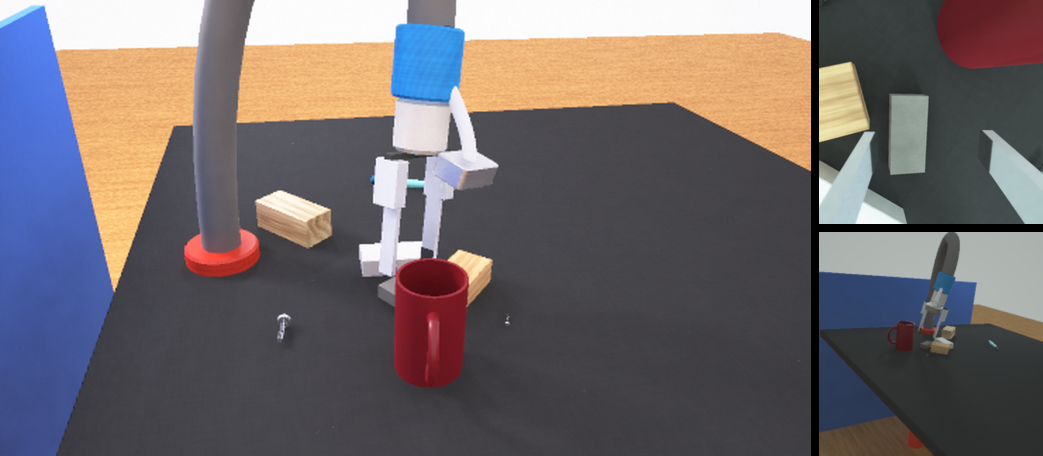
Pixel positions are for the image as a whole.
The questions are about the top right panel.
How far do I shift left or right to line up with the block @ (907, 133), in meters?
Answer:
0.012 m left
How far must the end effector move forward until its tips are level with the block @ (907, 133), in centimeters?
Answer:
3.3 cm
